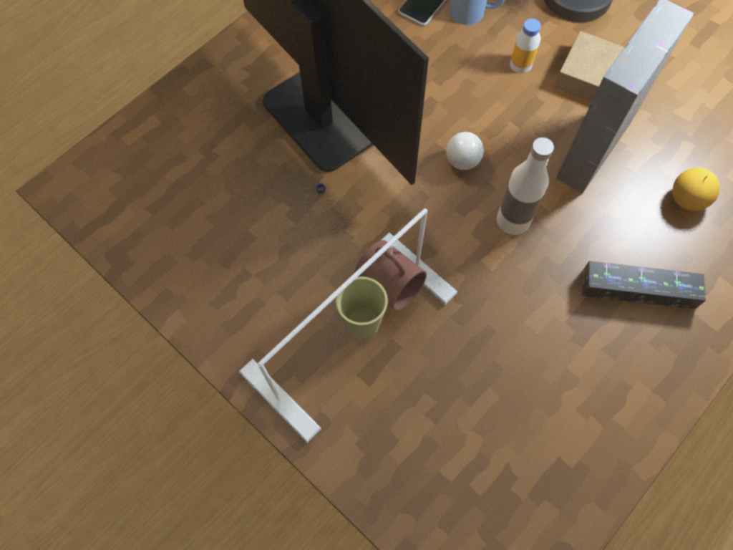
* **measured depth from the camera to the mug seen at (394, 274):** 104 cm
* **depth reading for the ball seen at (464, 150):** 121 cm
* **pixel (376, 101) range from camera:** 108 cm
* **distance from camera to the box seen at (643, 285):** 113 cm
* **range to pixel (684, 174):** 119 cm
